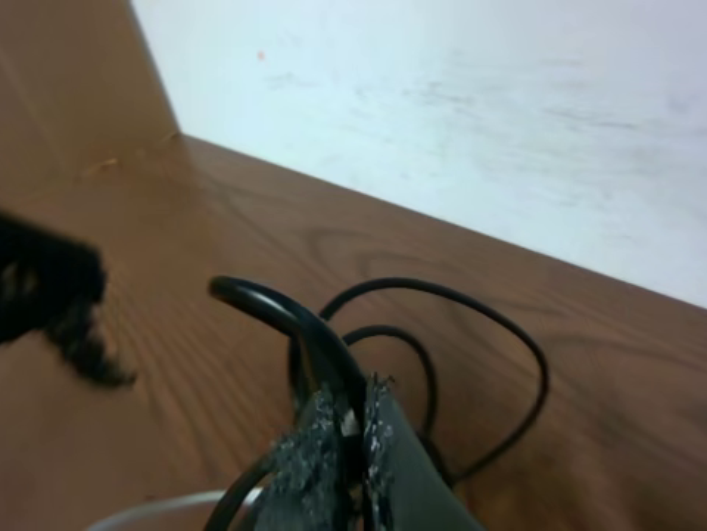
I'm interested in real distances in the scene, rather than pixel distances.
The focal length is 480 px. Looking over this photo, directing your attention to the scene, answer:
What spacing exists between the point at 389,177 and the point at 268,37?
231 millimetres

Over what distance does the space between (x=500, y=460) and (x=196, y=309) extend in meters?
0.331

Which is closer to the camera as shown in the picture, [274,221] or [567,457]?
[567,457]

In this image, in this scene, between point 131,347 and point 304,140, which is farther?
point 304,140

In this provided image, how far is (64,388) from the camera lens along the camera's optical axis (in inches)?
17.42

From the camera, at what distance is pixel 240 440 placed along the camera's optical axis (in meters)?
0.363

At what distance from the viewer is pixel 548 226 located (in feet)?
1.495

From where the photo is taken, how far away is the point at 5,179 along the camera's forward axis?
2.537 feet

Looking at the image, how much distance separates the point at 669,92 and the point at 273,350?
1.193ft

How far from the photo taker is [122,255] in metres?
0.617

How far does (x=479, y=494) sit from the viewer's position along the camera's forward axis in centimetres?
29.9

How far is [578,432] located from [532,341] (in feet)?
0.270

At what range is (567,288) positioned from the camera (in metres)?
0.427

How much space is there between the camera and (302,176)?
0.702m

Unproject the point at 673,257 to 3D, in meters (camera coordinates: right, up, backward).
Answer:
(0.259, 0.007, -0.388)

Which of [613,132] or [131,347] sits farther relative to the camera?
[131,347]

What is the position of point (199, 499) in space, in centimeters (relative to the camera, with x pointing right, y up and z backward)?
(-10.7, -16.3, -33.0)

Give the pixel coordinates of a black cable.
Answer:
(282,313)
